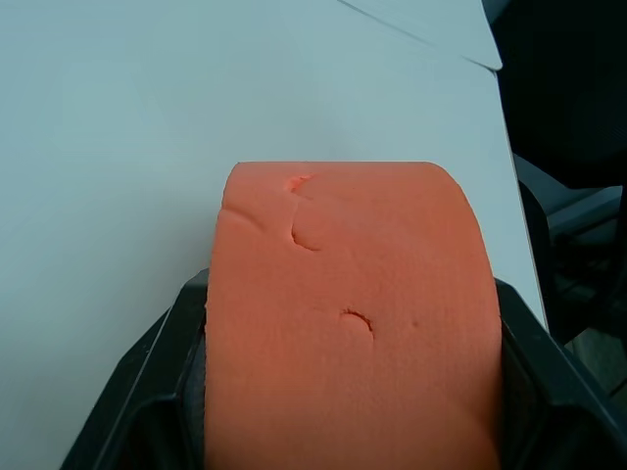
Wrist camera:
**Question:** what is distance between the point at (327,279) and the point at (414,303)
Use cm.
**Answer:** 1.5 cm

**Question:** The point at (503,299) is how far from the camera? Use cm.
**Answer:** 7.4 cm

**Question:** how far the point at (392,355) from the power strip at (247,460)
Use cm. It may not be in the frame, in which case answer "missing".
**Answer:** missing

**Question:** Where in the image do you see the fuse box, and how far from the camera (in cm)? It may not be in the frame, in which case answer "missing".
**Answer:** missing

